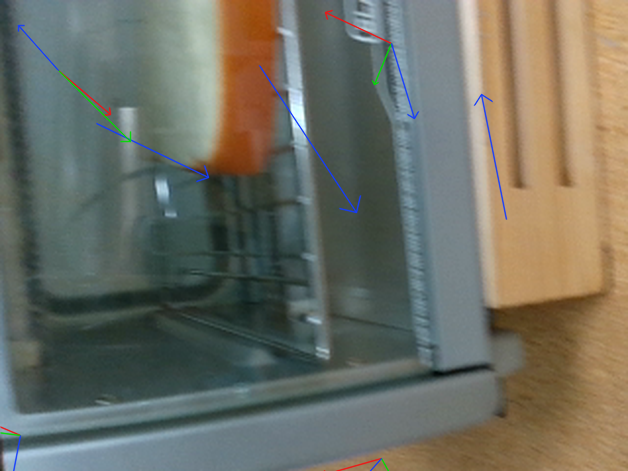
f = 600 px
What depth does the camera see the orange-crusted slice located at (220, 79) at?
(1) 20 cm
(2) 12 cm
(1) 20 cm
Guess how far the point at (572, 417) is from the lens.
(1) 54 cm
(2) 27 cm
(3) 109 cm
(2) 27 cm
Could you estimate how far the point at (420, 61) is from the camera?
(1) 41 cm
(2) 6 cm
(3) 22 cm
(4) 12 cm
(3) 22 cm
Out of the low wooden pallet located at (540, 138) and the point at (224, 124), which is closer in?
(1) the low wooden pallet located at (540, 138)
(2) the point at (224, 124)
(2) the point at (224, 124)
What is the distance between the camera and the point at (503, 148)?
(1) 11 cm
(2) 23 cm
(2) 23 cm
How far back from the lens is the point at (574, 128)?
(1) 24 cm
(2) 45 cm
(1) 24 cm
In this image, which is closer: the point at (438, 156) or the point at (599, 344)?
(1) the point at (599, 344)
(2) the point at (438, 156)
(2) the point at (438, 156)
